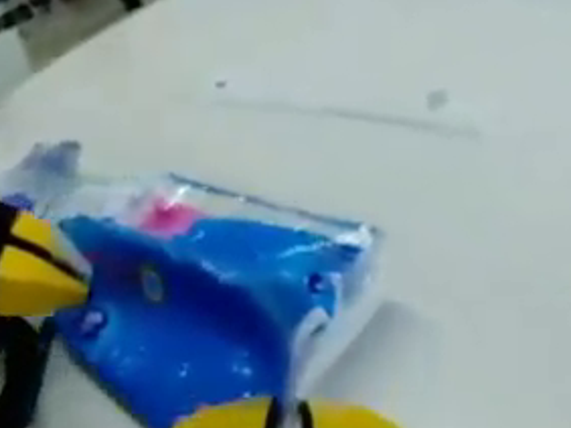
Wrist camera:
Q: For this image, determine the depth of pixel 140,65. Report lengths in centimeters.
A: Roughly 50.4 centimeters.
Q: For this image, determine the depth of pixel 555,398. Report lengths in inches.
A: It's about 5.1 inches away.
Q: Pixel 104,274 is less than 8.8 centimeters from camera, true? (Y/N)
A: N
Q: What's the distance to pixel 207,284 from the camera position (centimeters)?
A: 15.8 centimeters from the camera.
